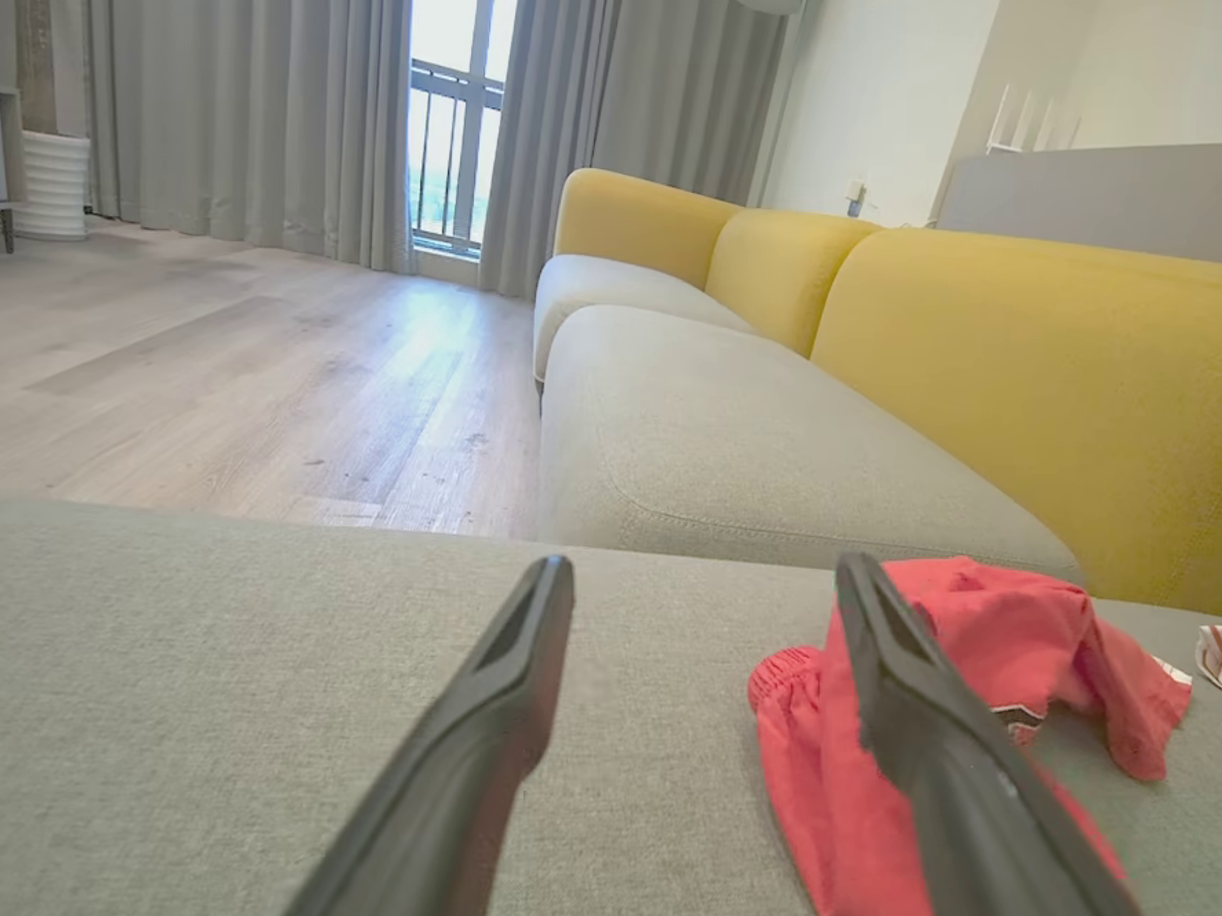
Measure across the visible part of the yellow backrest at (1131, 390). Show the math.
True span ≈ 40.6 cm
Edge pixels: (1089, 575), (1163, 256)
Span in the image = √((1163 - 1089)² + (575 - 256)²) = 327 px
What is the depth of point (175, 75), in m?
2.730
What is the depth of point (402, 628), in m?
0.288
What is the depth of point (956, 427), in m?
1.061
